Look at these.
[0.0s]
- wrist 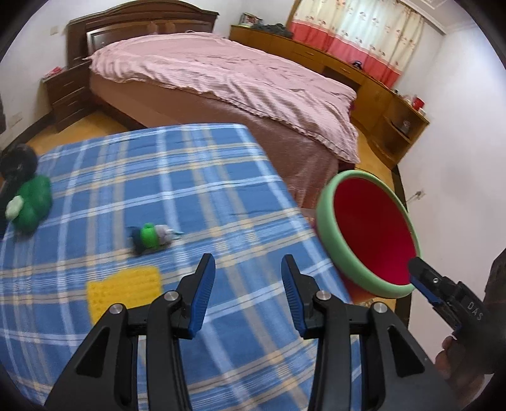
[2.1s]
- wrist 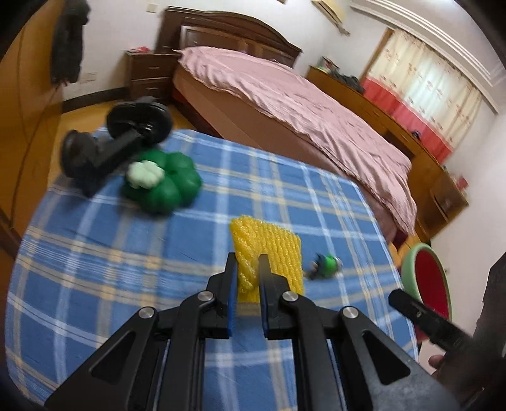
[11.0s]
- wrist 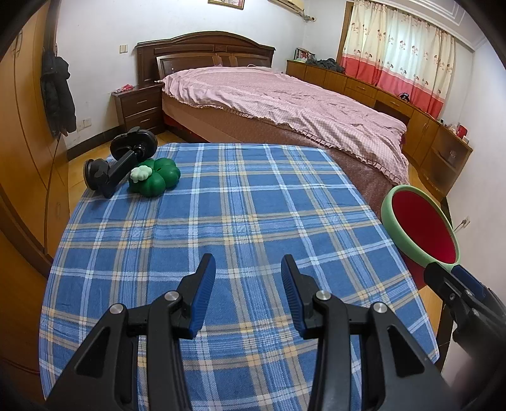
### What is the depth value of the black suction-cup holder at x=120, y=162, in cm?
From the viewpoint of this photo, the black suction-cup holder at x=120, y=162 is 28.6 centimeters away.

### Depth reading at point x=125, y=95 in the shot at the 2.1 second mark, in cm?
The camera's distance to point x=125, y=95 in the shot at the 2.1 second mark comes out to 134.6 centimeters.

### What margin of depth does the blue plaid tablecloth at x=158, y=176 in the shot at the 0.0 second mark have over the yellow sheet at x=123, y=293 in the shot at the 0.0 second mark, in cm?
From the camera, the blue plaid tablecloth at x=158, y=176 in the shot at the 0.0 second mark is more distant than the yellow sheet at x=123, y=293 in the shot at the 0.0 second mark by 11.2 centimeters.

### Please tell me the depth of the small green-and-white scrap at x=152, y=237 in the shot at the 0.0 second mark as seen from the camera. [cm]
The z-distance from the camera to the small green-and-white scrap at x=152, y=237 in the shot at the 0.0 second mark is 17.7 centimeters.

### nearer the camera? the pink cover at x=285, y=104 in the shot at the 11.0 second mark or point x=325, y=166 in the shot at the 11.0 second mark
When the pink cover at x=285, y=104 in the shot at the 11.0 second mark and point x=325, y=166 in the shot at the 11.0 second mark are compared by distance to the camera, the closer is point x=325, y=166 in the shot at the 11.0 second mark.

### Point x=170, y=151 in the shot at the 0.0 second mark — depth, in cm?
The photo places point x=170, y=151 in the shot at the 0.0 second mark at a depth of 28.0 centimeters.

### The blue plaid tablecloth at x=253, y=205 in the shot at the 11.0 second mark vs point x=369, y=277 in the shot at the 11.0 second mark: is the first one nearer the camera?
No

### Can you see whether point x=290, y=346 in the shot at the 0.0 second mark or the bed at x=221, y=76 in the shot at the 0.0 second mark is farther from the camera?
From the camera's viewpoint, the farther of point x=290, y=346 in the shot at the 0.0 second mark and the bed at x=221, y=76 in the shot at the 0.0 second mark is the bed at x=221, y=76 in the shot at the 0.0 second mark.

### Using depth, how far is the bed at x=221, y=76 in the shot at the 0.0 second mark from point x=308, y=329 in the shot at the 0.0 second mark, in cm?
Straight-line distance, the bed at x=221, y=76 in the shot at the 0.0 second mark to point x=308, y=329 in the shot at the 0.0 second mark: 91.7 centimeters.

